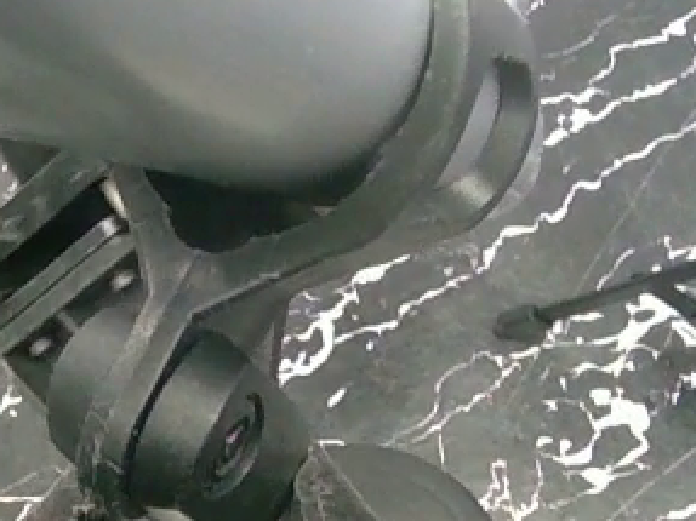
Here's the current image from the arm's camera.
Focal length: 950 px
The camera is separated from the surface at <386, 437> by 0.40 m.
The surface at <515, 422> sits 0.40 m from the camera.
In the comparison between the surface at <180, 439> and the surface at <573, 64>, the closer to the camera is the surface at <180, 439>.
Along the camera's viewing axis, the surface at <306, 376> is 0.41 m out.
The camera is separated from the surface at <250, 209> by 0.11 m.
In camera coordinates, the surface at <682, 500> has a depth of 0.38 m.
